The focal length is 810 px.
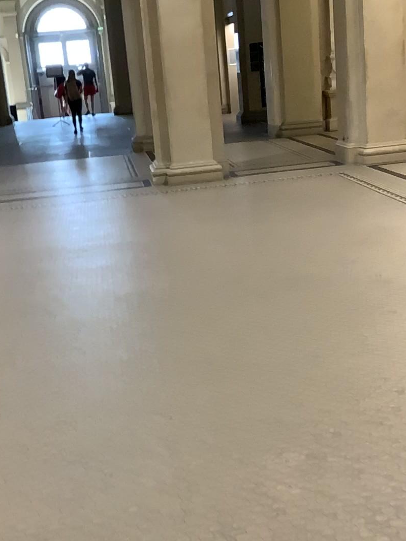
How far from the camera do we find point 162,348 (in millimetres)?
4484

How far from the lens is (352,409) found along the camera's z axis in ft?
11.7

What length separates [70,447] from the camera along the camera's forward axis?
3.42 metres

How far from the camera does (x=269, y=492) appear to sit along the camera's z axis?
293 centimetres

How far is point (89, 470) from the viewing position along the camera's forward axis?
321 centimetres

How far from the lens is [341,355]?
4.16m

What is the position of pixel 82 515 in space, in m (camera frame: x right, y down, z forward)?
(-0.43, 0.86, 2.90)

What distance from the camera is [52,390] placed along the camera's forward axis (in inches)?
159

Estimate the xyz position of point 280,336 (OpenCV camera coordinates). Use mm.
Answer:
(429, 367, 4508)

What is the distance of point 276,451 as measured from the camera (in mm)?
3237

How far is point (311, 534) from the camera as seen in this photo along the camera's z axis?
8.77 ft
